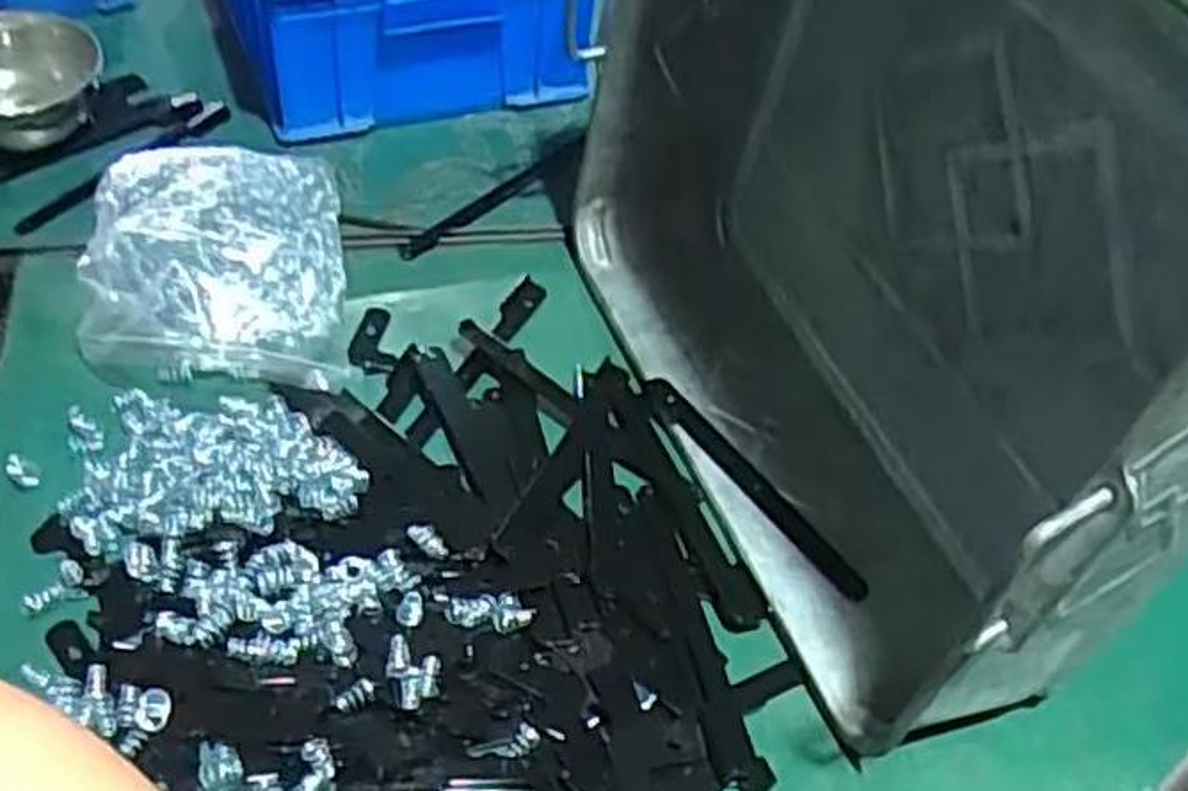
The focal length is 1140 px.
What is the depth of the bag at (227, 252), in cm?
81.8
